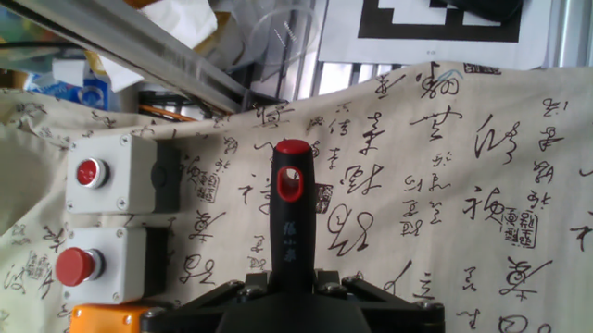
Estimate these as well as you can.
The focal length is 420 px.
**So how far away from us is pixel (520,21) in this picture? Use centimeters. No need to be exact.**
Around 39 cm

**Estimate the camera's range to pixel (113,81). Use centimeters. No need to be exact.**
Around 41 cm

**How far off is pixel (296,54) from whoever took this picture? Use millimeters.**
Around 453 mm

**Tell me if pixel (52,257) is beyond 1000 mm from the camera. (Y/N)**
N

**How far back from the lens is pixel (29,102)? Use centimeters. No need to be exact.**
Around 48 cm

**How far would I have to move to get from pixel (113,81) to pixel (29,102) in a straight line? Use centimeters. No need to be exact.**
Around 14 cm

